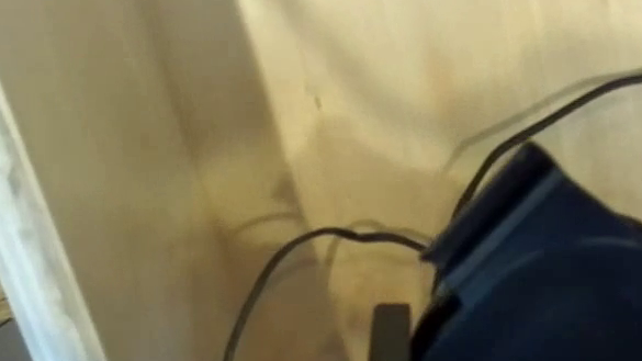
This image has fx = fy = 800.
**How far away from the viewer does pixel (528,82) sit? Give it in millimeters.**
208 mm from the camera.

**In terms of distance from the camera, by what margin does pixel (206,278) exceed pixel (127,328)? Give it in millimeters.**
by 50 mm

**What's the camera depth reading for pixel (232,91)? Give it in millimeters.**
About 217 mm from the camera.

